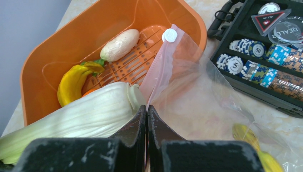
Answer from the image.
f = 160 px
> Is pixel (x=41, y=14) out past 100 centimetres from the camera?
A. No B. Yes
A
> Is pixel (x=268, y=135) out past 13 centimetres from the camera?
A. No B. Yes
B
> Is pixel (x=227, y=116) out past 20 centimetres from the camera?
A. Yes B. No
A
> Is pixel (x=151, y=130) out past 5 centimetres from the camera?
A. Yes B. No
A
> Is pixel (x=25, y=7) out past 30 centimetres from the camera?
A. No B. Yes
B
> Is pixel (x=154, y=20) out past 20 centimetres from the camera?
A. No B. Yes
B
